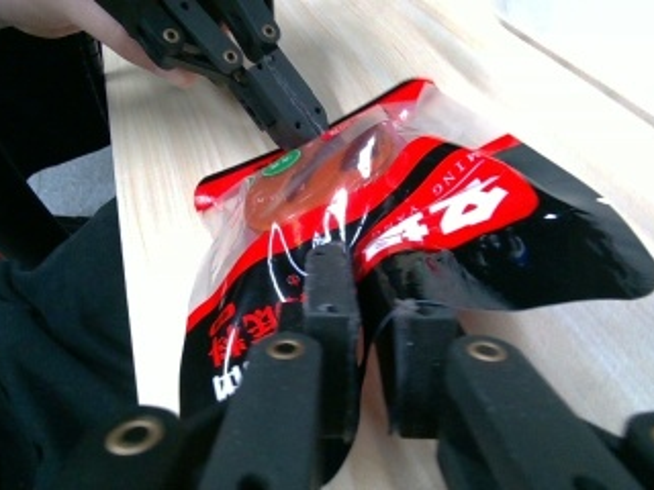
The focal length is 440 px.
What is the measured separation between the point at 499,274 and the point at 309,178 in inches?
2.70

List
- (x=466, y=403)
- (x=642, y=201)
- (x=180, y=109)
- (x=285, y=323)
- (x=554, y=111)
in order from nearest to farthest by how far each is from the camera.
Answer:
(x=466, y=403), (x=285, y=323), (x=642, y=201), (x=554, y=111), (x=180, y=109)

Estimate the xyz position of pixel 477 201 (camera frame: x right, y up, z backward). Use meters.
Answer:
(0.033, 0.010, -0.097)

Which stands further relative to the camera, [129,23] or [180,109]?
[180,109]

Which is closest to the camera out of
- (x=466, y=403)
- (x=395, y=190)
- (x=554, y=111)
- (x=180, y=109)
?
(x=466, y=403)

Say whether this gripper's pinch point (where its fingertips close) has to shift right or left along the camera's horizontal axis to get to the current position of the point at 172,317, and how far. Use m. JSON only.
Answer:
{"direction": "left", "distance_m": 0.068}

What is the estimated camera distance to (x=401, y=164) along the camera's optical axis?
0.12 meters

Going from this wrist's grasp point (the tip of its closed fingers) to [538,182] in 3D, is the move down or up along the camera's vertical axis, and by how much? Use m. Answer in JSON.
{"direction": "up", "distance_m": 0.022}

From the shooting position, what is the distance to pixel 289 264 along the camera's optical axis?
0.11 meters

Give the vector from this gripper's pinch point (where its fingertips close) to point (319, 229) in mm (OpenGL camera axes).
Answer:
(-8, 13, -3)

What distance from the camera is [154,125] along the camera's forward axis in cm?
25.6

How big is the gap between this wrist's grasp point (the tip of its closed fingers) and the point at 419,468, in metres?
0.06

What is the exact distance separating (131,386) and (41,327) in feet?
0.25

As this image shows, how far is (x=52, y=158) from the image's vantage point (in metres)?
1.17

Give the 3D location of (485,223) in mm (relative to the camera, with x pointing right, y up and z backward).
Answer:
(34, 5, -96)

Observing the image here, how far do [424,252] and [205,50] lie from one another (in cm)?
12.1

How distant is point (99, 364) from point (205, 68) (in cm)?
16.8

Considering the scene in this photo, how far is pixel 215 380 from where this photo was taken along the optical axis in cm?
9.7

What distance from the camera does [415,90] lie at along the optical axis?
0.624 ft

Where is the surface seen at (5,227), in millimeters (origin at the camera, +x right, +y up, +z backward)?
(-288, 15, -386)

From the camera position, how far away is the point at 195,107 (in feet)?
0.82

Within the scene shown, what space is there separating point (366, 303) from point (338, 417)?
25 millimetres

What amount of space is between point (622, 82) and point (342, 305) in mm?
140

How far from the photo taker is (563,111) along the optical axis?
167 millimetres

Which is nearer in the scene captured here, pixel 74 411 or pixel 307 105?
pixel 307 105

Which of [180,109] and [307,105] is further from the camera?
[180,109]

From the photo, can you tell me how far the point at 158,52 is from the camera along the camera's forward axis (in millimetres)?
162
